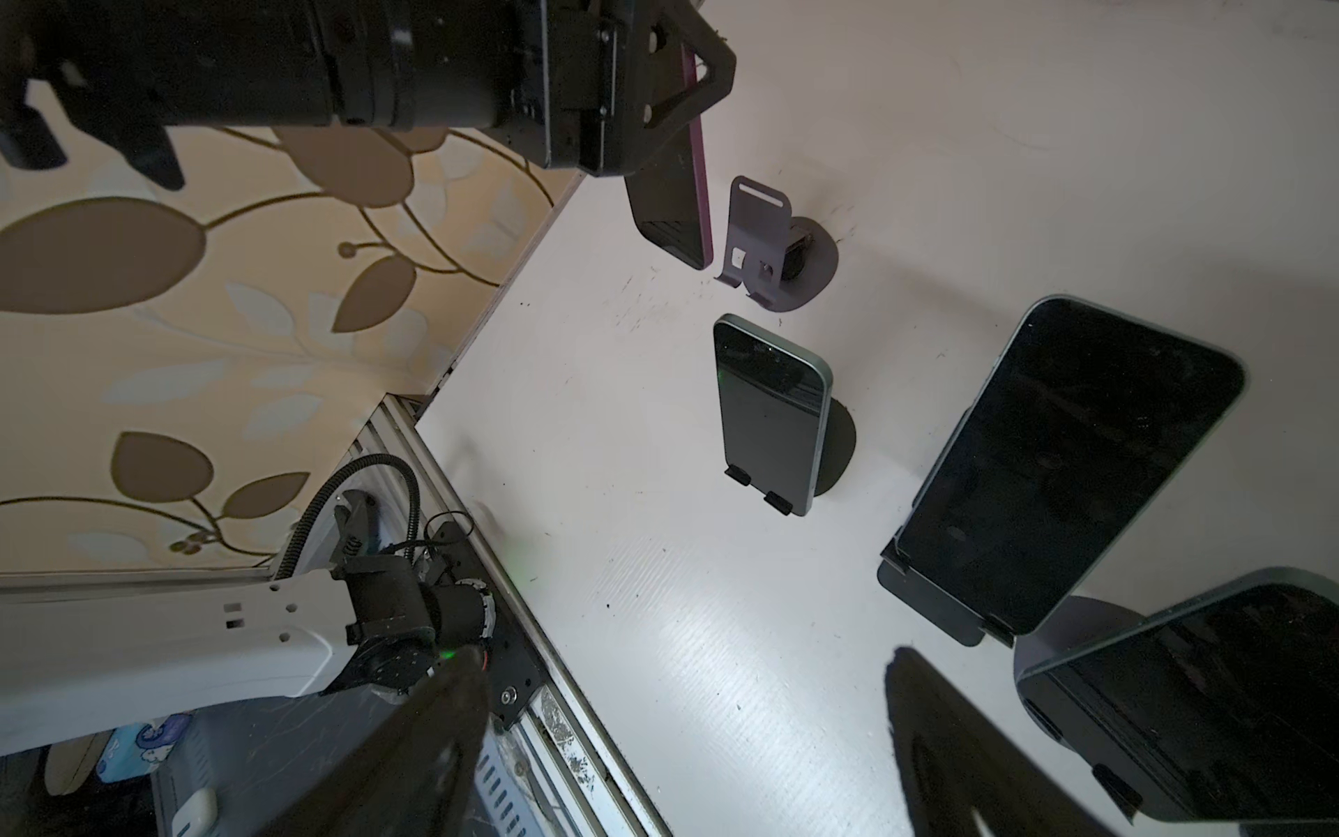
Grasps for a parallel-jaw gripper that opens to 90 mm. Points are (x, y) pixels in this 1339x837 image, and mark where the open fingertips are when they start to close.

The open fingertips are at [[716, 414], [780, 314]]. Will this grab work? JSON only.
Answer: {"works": true}

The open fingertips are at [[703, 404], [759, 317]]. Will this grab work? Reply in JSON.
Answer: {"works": true}

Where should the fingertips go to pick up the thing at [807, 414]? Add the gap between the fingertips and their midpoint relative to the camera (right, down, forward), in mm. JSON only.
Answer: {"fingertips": [[706, 423], [765, 324]], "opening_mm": 64, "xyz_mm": [29, -17, 273]}

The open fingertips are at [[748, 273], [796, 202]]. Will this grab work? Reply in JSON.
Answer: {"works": true}

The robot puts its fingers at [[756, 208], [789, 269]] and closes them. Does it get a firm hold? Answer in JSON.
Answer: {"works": false, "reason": "finger_hits_object"}

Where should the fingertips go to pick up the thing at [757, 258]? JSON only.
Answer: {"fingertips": [[725, 208], [799, 257]]}

